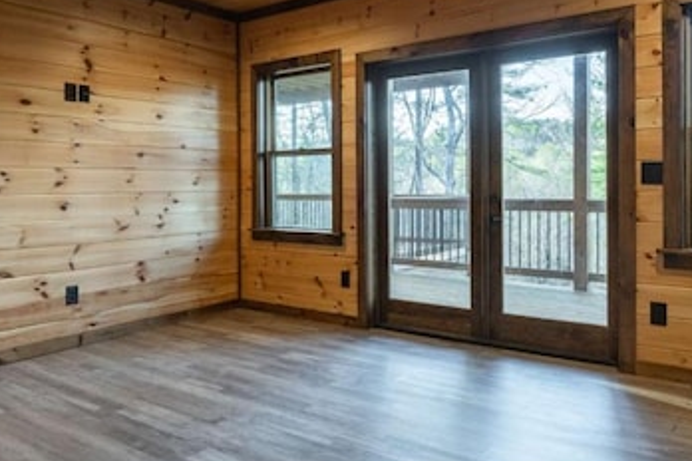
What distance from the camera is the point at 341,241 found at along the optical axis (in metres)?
4.79

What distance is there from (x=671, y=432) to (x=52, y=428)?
294 cm

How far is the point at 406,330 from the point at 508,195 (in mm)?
1349

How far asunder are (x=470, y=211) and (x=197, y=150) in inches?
98.5

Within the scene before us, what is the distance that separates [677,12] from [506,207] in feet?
5.31

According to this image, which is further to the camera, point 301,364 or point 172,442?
point 301,364

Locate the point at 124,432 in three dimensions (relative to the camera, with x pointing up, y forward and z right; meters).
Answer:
(-0.94, 2.91, -1.04)

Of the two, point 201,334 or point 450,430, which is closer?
point 450,430

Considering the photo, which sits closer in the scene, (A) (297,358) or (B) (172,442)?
(B) (172,442)

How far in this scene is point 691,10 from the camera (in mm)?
3118

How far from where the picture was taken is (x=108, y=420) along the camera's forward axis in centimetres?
306

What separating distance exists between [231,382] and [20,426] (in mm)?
1053

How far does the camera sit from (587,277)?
12.3 feet

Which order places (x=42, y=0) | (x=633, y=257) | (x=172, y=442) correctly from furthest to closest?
(x=42, y=0)
(x=633, y=257)
(x=172, y=442)

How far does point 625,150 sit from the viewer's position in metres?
3.37

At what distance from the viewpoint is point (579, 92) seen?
3.65m

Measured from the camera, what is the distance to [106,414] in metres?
3.14

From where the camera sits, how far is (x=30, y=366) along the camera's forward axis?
4.00 meters

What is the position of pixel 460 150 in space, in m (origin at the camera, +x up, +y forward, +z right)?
(0.61, 4.21, 0.86)

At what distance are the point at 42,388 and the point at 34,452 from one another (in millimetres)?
926

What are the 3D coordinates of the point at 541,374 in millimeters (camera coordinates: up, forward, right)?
(-864, 3527, 1201)

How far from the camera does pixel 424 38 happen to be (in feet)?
13.7

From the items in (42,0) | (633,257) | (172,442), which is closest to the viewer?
(172,442)
